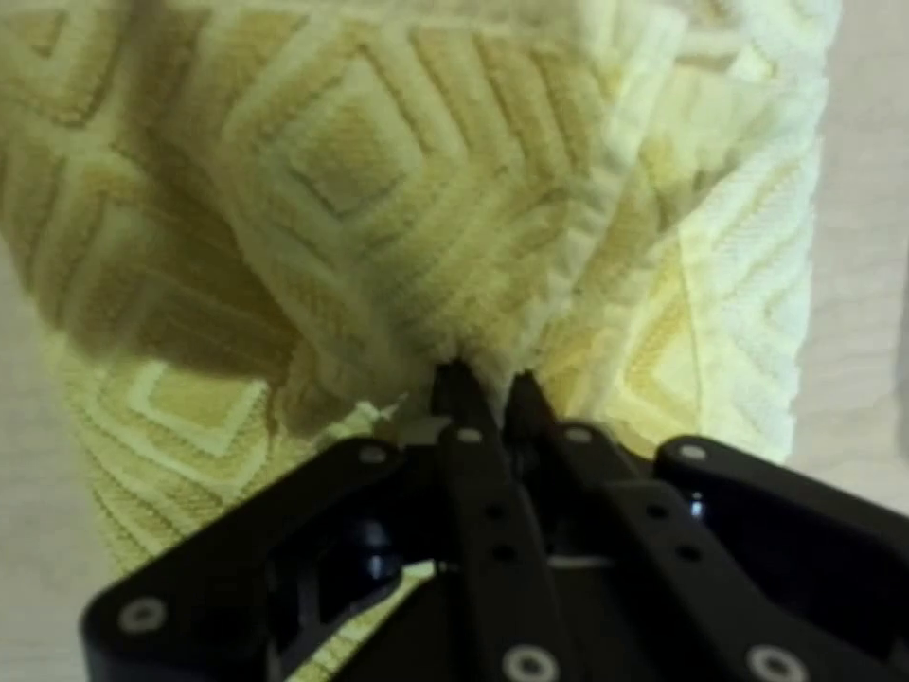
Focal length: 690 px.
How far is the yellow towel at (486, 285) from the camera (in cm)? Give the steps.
True size: about 18.3 cm
Edge pixels: (23, 285), (810, 285)
Size in the image = 810 - 23 = 787 px
Distance from the camera = focal length * true size / size in the image = 690 * 18.3 / 787 = 16.0 cm
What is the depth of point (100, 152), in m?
0.15
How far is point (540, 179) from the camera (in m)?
0.15
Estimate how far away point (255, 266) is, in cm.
15.8
